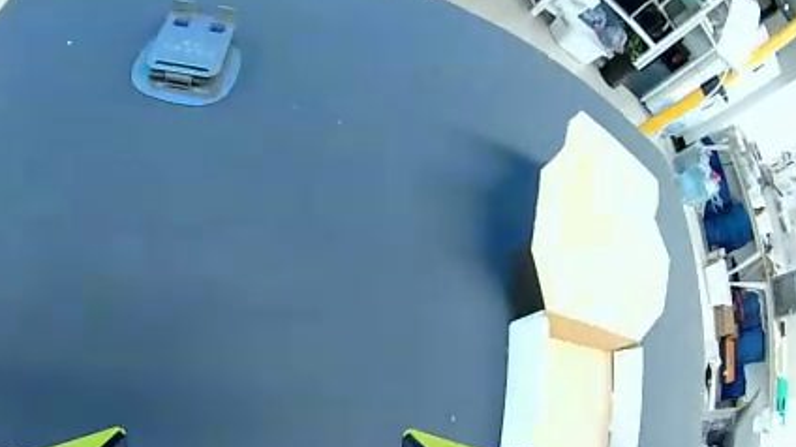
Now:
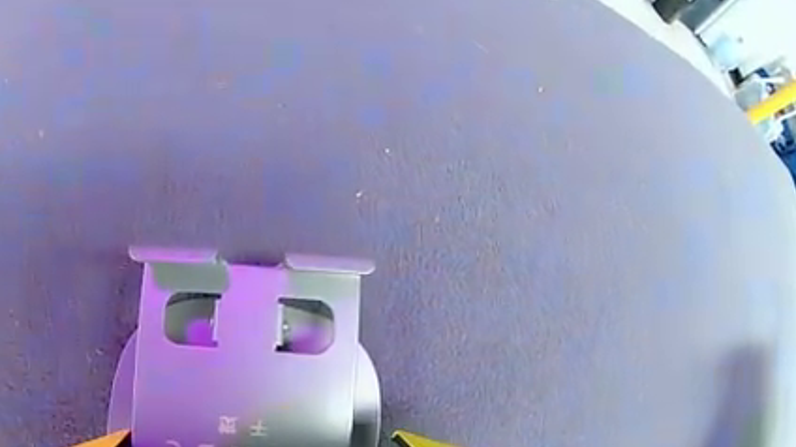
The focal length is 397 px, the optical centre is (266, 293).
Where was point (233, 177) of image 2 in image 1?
[203, 6]
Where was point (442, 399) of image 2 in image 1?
[267, 67]
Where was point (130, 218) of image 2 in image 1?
[164, 10]
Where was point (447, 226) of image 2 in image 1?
[278, 28]
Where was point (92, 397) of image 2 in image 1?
[135, 49]
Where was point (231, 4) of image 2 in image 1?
out of view
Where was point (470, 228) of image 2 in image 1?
[288, 30]
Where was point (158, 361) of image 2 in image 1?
[170, 26]
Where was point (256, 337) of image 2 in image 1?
[203, 25]
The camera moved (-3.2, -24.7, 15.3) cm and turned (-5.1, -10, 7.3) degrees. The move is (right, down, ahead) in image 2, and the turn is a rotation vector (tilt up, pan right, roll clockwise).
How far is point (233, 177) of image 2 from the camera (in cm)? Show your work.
In image 1: (203, 6)
Lens distortion: too large to triangulate
Depth by eye: about 12.5 cm
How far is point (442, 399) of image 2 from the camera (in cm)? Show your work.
In image 1: (267, 67)
Lens distortion: too large to triangulate
Depth by eye: about 11.5 cm
